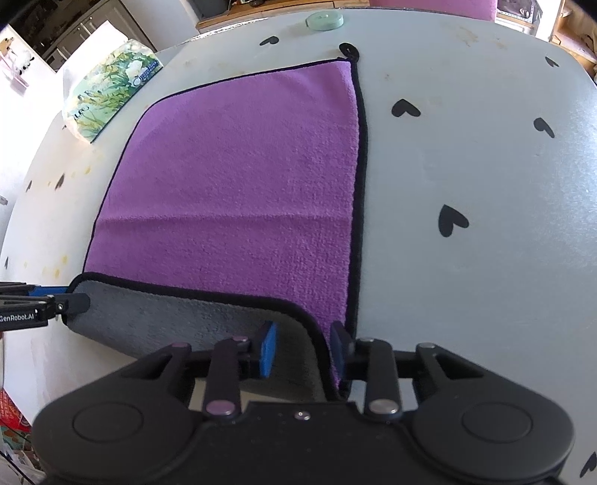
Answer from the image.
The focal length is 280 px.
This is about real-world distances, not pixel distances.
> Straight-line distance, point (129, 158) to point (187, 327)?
23.0 cm
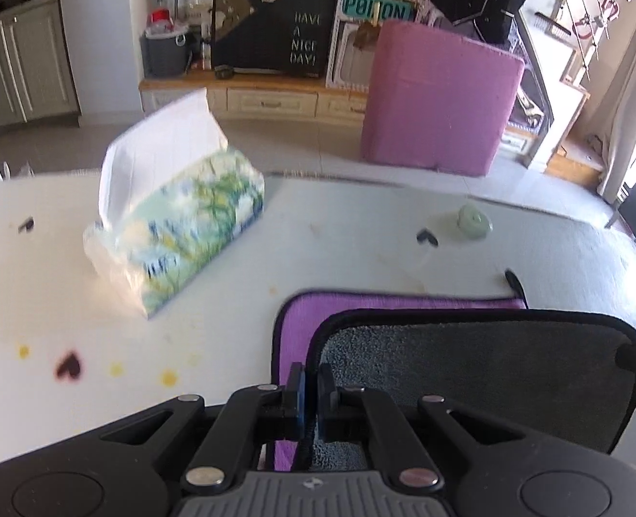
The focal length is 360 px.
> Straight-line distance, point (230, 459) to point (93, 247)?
28.0 cm
